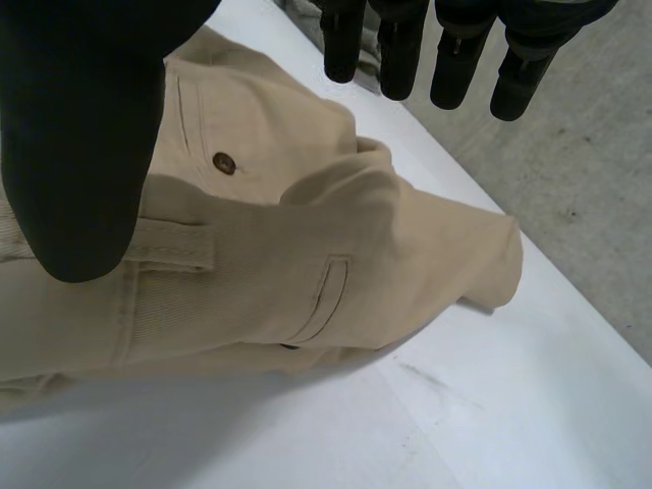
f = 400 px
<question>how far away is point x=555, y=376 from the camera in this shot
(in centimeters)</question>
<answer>40.3 centimeters.</answer>
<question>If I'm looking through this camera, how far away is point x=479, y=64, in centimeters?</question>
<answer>70.2 centimeters.</answer>
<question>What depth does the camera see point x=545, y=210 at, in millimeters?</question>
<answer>676 millimeters.</answer>
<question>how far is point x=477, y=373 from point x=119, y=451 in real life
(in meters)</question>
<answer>0.270 meters.</answer>
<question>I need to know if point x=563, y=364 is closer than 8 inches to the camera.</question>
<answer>No.</answer>
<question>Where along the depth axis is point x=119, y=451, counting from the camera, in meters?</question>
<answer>0.158 meters.</answer>
